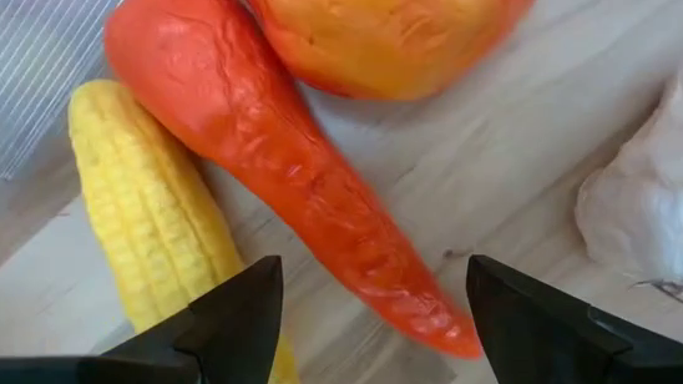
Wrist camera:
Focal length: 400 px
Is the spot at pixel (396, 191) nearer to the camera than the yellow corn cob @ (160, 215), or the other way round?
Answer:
the yellow corn cob @ (160, 215)
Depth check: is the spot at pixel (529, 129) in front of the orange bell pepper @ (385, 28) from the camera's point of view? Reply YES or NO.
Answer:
NO
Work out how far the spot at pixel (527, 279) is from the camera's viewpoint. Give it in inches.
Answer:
3.5 in
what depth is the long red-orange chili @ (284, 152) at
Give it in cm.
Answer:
10.8 cm
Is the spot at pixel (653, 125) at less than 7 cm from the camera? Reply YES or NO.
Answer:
NO
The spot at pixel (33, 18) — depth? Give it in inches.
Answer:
5.4 in
